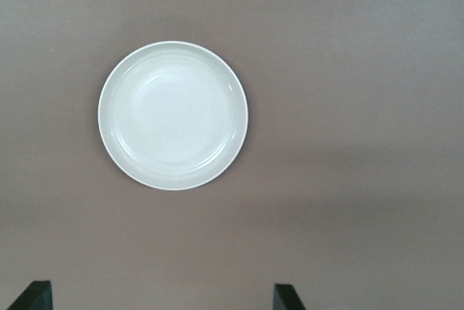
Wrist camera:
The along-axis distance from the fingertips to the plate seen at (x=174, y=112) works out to 36 cm.
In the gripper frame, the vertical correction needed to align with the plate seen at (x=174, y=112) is 8 cm up.
